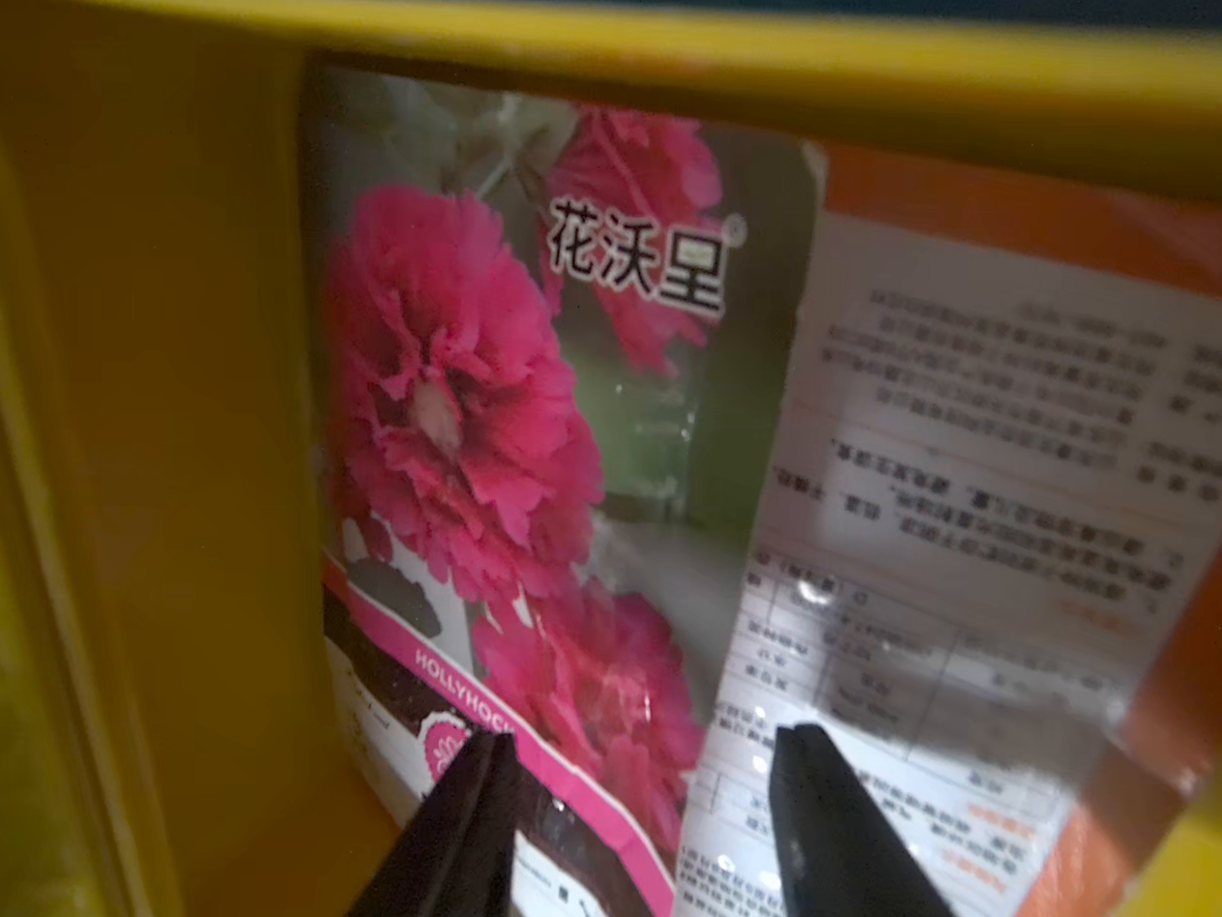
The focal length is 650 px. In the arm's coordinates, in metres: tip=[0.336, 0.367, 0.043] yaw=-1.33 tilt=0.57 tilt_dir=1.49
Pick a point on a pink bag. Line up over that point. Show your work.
Pink bag: pixel (483, 418)
Going straight down, the gripper lands at: (707, 717)
Offset right in the picture: about -0.044 m
Offset up in the picture: about 0.042 m
Picture right, in the arm's axes = (cos(yaw), sin(yaw)) = (cos(-1.33), sin(-1.33)) = (0.238, -0.971)
Picture up, in the arm's axes = (-sin(yaw), cos(yaw)) = (0.971, 0.238)
Move = offset right * picture right + offset up * picture up = -0.044 * (0.238, -0.971) + 0.042 * (0.971, 0.238) = (0.030, 0.053) m
New position = tip + move = (0.336, 0.367) + (0.030, 0.053) = (0.366, 0.420) m
Length of the move = sqrt(0.030^2 + 0.053^2) = 0.061 m
Already lined up (within 0.02 m)? 0.061 >= 0.02, so no
